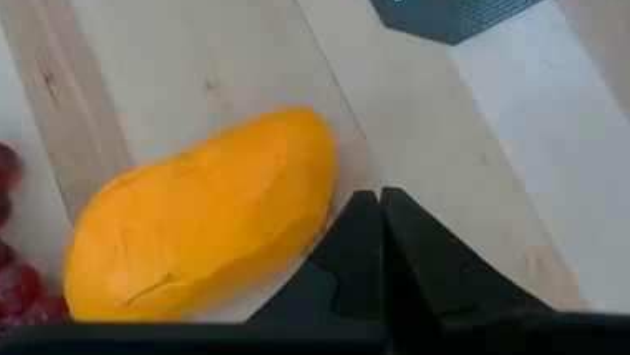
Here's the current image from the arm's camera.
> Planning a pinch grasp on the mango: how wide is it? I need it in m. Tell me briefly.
Maybe 0.050 m.
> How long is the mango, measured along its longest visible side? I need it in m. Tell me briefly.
0.102 m end to end.
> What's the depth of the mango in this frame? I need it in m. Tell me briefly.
Close to 0.174 m.
